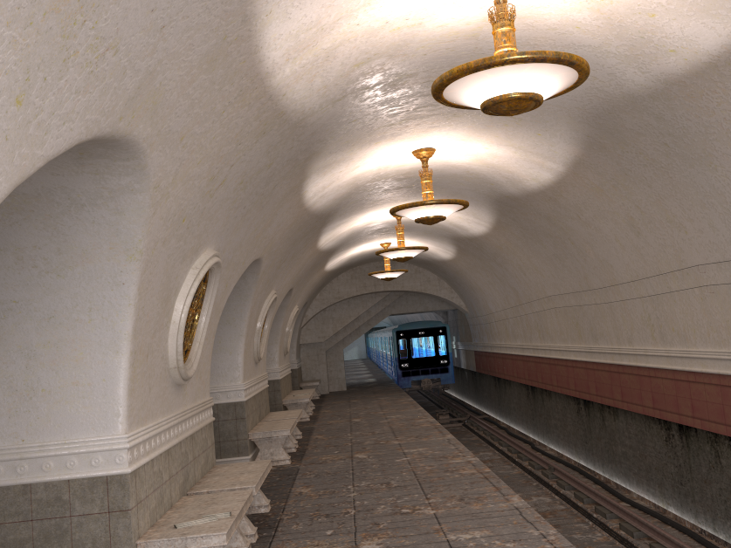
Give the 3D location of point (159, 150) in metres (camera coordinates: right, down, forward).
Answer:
(-1.18, -0.71, 4.48)

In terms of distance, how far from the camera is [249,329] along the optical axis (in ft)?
38.0

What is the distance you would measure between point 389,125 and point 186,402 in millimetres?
3500

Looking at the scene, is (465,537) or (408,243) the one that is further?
(408,243)

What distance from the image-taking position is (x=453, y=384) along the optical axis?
31.2 m

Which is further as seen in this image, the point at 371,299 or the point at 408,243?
the point at 371,299

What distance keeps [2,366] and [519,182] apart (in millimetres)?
7345

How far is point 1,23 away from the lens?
2.51 metres

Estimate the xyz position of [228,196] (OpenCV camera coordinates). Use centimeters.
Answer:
(-115, -65, 656)

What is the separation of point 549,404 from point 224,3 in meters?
13.9

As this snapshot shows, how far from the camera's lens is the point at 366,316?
84.0 feet

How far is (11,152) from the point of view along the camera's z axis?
2961mm

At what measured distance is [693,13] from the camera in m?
5.14

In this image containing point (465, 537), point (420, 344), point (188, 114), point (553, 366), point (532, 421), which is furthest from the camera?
point (420, 344)

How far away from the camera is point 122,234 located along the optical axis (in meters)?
4.95

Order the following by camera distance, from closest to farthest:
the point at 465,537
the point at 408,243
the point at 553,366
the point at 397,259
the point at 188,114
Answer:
1. the point at 188,114
2. the point at 465,537
3. the point at 397,259
4. the point at 553,366
5. the point at 408,243

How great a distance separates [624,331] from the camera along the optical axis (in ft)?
36.5

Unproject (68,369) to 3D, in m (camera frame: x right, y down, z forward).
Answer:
(-2.00, 0.64, 5.32)

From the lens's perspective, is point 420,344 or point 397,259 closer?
point 397,259

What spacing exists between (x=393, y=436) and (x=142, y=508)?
801 cm

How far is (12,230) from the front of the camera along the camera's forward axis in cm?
485

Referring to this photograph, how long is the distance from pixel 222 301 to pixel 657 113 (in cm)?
488

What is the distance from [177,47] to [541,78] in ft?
7.03
